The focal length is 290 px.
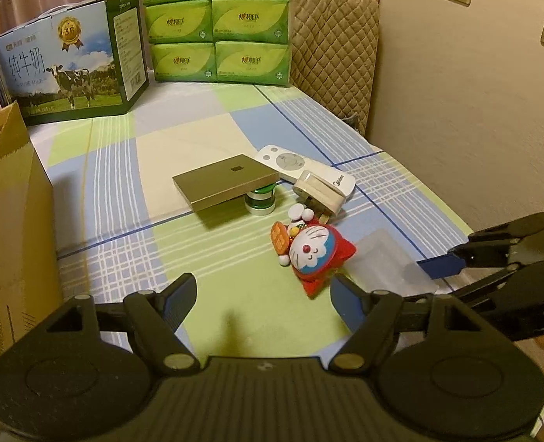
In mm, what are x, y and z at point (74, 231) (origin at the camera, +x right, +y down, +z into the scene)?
(-206, 13, 254)

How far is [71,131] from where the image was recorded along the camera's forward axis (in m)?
0.376

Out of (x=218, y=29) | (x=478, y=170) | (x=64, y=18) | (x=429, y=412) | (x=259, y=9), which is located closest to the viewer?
(x=429, y=412)

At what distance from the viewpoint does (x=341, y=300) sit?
125 millimetres

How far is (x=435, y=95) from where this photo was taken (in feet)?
2.216

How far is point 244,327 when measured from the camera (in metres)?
0.208

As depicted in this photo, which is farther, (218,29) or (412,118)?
(412,118)

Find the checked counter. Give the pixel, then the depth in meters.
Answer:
(124,179), 0.308 meters

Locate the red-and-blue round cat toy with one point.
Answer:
(316, 255)

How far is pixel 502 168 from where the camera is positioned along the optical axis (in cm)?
57.2

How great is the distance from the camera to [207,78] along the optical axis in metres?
0.479

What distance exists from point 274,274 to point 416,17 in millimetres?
822

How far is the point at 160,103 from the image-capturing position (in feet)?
1.416

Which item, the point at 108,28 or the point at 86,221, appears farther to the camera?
the point at 108,28

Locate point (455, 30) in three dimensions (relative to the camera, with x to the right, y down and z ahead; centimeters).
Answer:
(48.3, -48.4, 51.9)

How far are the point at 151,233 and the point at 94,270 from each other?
67 mm

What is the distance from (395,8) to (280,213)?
0.802 meters

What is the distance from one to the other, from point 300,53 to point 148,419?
72.0 centimetres

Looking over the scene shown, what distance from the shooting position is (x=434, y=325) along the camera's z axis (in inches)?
2.79
